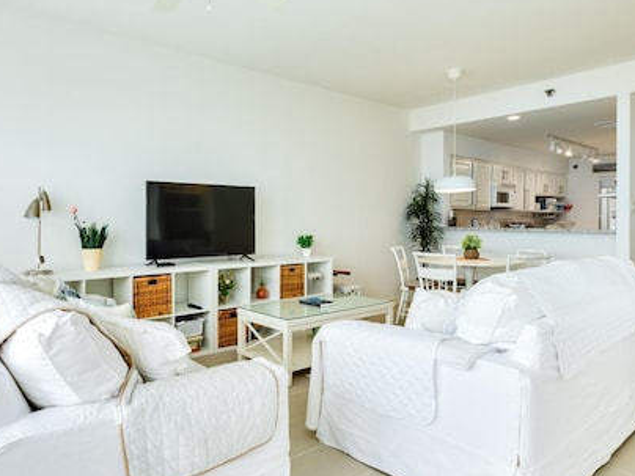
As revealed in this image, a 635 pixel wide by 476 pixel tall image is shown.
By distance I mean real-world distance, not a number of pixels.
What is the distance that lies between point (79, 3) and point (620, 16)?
12.8 ft

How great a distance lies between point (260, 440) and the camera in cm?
157

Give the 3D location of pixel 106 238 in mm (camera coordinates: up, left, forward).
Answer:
(0, 1670, 3492)

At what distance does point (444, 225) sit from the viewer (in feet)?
22.1

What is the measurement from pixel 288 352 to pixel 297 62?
2771mm

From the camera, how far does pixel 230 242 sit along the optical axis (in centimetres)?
425

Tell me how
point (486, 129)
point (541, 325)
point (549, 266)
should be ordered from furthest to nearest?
point (486, 129)
point (549, 266)
point (541, 325)

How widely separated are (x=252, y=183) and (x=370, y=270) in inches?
82.7

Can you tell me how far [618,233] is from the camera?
16.5 ft

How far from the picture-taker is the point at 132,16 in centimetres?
327

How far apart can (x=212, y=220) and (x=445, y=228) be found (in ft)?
12.0

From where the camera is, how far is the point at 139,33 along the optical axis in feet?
11.8

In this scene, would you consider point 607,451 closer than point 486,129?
Yes

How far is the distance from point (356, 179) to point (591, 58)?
2531mm

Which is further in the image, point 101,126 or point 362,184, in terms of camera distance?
point 362,184

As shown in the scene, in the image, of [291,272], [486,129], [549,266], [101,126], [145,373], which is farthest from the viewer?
[486,129]

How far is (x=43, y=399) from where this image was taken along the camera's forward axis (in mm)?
1239

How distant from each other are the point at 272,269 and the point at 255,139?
1.33 meters

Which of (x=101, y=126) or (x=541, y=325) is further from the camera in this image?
(x=101, y=126)

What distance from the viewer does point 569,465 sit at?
204cm

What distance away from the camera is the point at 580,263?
2.61 metres

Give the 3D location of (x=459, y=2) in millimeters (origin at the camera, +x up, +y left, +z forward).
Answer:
(1630, -959, 3346)

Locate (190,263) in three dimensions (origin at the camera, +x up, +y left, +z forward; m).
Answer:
(-0.23, 1.15, 4.11)
